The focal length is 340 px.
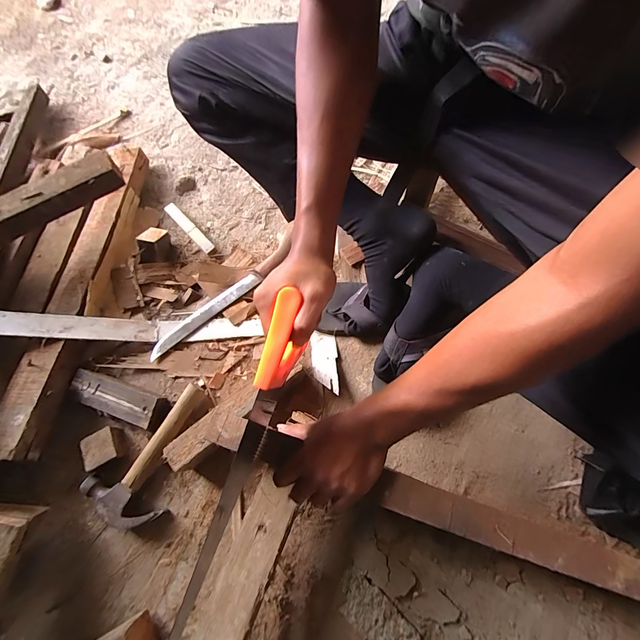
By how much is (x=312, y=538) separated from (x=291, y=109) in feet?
1.983

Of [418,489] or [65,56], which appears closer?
[418,489]

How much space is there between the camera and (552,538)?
0.349 meters

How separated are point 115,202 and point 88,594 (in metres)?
0.685

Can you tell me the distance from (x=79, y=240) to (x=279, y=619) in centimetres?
72.5

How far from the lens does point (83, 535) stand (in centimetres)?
50.3

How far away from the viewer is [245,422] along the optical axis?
0.397m

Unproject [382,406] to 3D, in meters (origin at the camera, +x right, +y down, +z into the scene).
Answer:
(0.063, 0.087, 0.338)

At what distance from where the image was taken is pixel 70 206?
22.50 inches

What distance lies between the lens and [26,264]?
63.6 centimetres

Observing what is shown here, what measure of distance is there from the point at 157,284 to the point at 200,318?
0.130 m

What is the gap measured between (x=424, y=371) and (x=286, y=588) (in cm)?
37.7

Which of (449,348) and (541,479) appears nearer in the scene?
(449,348)

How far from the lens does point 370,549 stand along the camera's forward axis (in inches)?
18.22

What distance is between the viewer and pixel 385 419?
335mm

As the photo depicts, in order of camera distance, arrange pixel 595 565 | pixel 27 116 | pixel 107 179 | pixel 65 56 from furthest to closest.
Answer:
pixel 65 56 > pixel 27 116 > pixel 107 179 > pixel 595 565

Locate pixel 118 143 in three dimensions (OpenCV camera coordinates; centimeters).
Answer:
(-51.8, -45.3, 86.2)

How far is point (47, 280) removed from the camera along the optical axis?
0.623 metres

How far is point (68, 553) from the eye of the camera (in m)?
0.492

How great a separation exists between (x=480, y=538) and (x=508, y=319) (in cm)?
26.4

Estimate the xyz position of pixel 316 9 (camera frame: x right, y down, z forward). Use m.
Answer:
(-0.003, -0.282, 0.305)

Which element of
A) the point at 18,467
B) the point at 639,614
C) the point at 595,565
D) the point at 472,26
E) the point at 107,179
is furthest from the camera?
the point at 107,179

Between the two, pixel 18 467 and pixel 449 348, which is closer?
pixel 449 348
